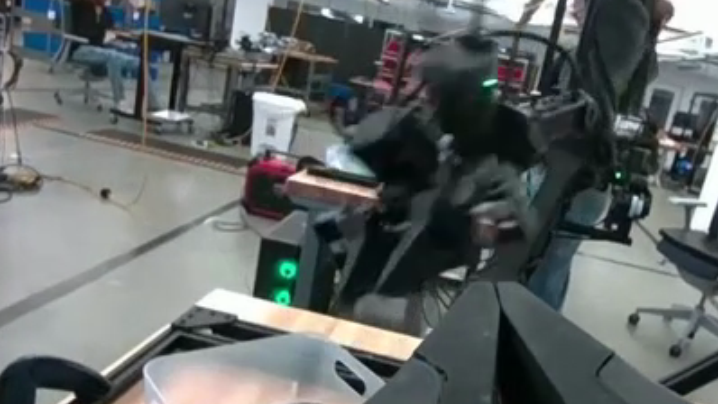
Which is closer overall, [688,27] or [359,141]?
[359,141]

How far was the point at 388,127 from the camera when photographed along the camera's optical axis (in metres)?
0.427

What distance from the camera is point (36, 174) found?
4071 millimetres

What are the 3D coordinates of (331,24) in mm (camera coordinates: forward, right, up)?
(5325, -229, 1586)

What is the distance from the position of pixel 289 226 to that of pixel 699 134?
412.0 centimetres

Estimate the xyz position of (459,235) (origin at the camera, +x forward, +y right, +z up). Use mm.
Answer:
(411, 72, -24)

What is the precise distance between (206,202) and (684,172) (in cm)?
401.3

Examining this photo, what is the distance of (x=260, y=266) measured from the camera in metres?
2.317

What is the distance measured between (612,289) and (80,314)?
2992 millimetres

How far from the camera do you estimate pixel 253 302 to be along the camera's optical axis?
87.8cm

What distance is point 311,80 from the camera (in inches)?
214.72

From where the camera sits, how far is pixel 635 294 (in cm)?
359.0

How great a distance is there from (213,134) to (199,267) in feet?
9.047

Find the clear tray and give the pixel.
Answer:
[253, 385]

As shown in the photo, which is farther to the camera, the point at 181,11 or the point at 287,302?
the point at 181,11

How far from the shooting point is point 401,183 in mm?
445

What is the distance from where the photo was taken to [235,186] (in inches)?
186.57

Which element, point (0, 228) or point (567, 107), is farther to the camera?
point (0, 228)
